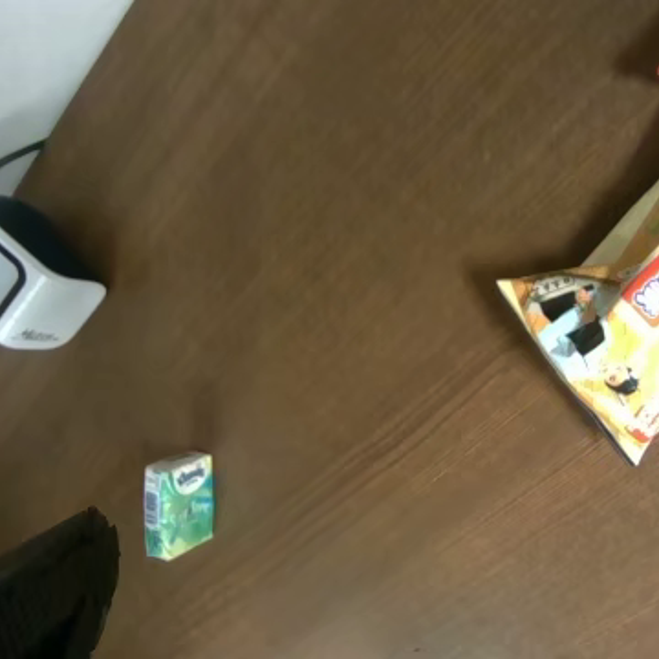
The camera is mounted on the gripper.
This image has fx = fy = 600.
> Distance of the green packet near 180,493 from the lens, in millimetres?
Roughly 471 mm from the viewpoint.
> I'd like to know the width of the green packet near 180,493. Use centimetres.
Maybe 5.7 cm.
